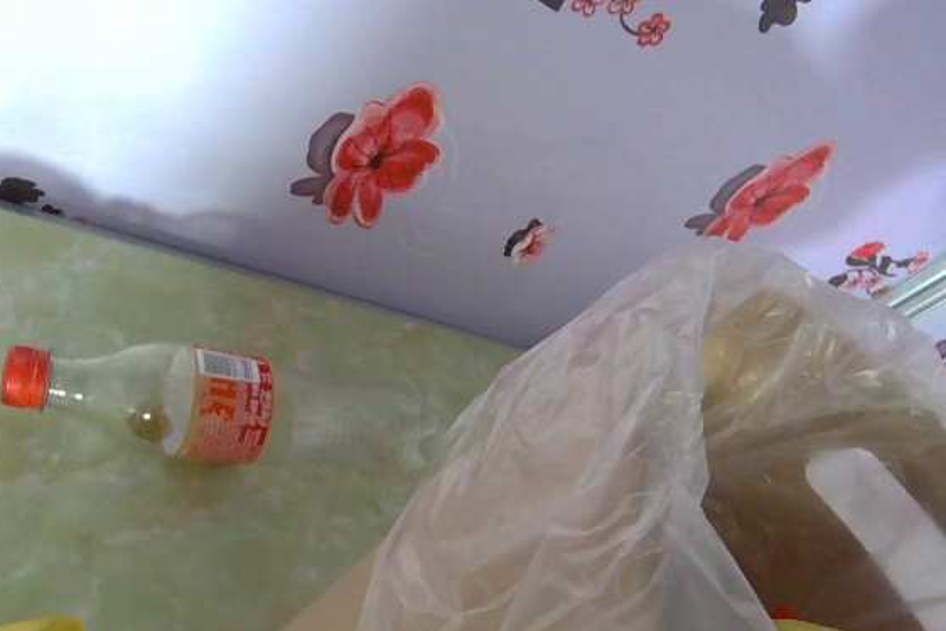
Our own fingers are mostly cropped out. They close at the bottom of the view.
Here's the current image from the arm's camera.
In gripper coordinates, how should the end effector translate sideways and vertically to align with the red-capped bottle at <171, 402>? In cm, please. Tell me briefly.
Move the gripper 13.2 cm left and 10.0 cm down.
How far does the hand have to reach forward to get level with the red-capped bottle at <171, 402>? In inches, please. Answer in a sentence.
Projected onto the approach axis, the distance from the fingertips to the red-capped bottle at <171, 402> comes to 9.4 in.
